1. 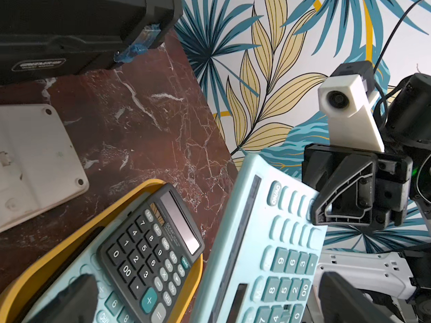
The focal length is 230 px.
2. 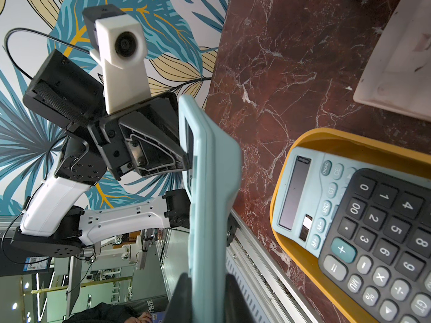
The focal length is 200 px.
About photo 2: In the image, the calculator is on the right.
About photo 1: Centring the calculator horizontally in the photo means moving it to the right.
